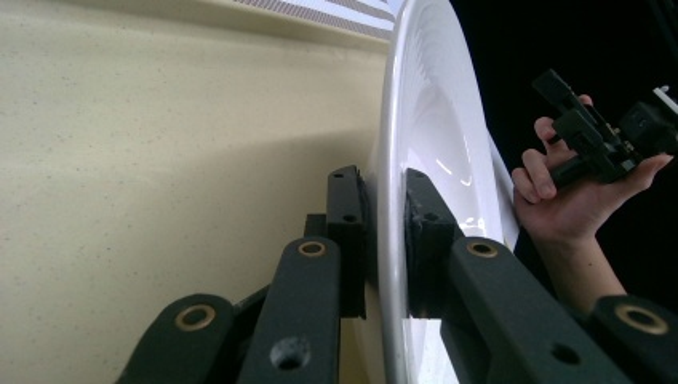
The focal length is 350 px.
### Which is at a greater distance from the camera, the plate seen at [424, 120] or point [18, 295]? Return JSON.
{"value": "plate seen at [424, 120]"}

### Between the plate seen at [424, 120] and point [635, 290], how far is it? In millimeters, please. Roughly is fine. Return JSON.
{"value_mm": 1234}

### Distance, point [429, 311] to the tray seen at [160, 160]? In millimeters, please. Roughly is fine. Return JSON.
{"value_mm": 86}

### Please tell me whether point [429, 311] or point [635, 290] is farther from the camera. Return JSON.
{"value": "point [635, 290]"}

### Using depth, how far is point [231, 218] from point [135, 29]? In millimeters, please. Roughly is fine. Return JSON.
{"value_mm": 67}

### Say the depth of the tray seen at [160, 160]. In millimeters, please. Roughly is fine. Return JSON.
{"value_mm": 102}

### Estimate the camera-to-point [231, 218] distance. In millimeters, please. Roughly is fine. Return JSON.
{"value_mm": 115}

